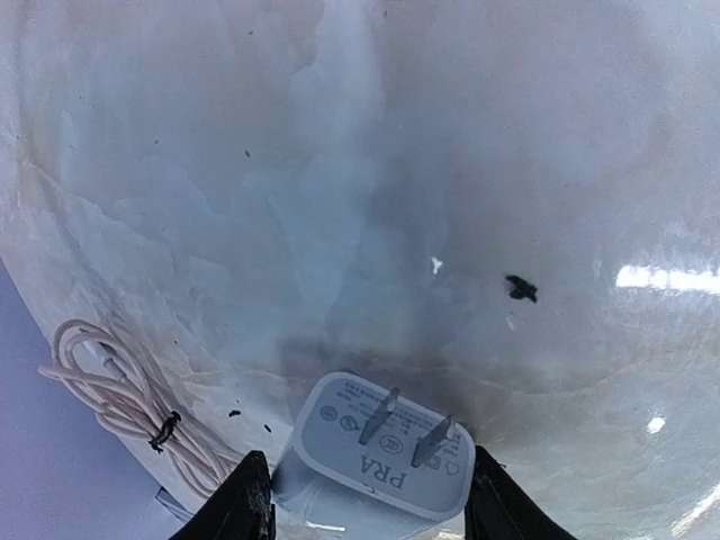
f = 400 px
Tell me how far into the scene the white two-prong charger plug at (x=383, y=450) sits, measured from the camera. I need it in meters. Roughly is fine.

~0.08 m

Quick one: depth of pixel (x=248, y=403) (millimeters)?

~120 mm

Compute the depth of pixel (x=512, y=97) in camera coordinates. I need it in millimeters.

~50 mm

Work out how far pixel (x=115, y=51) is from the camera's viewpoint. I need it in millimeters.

~65 mm

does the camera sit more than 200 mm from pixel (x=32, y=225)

No

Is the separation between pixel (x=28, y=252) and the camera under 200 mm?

Yes

